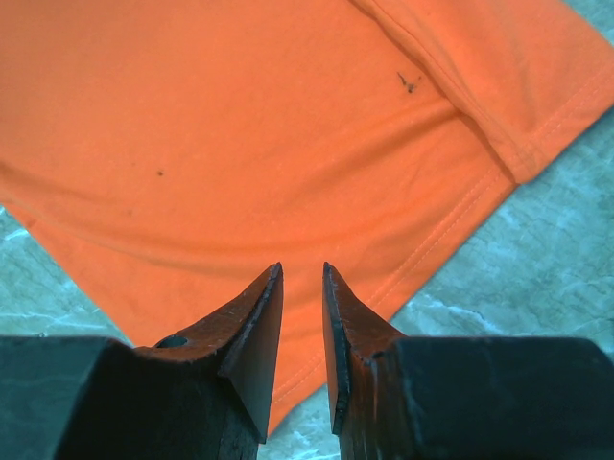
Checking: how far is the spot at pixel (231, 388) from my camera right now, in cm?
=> I'd say 7.4 centimetres.
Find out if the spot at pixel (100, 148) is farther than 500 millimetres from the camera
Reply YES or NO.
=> NO.
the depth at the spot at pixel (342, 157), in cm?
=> About 24.4 centimetres from the camera.
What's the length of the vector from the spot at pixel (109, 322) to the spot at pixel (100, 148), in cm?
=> That's roughly 13.0 centimetres.
